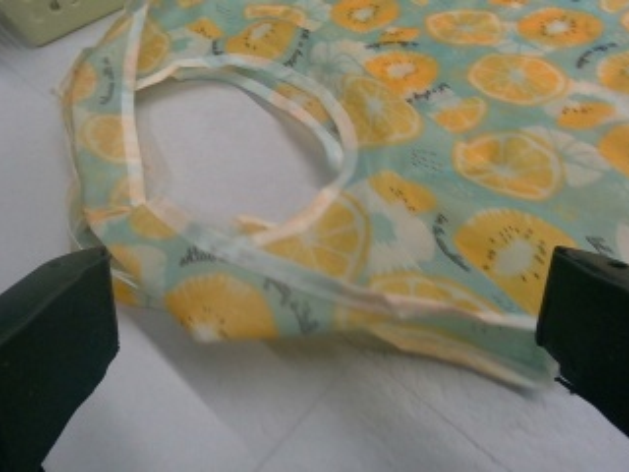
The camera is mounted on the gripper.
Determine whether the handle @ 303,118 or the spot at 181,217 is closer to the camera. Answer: the spot at 181,217
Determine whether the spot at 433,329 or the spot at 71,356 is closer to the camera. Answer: the spot at 71,356
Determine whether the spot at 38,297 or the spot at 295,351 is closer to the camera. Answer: the spot at 38,297
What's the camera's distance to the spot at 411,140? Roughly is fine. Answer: ~20 centimeters
